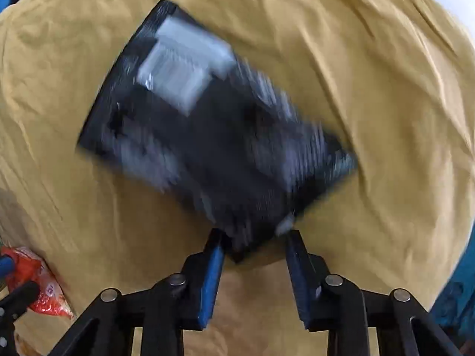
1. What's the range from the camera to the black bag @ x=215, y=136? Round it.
9 cm.
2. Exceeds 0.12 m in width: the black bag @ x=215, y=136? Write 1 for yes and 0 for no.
0
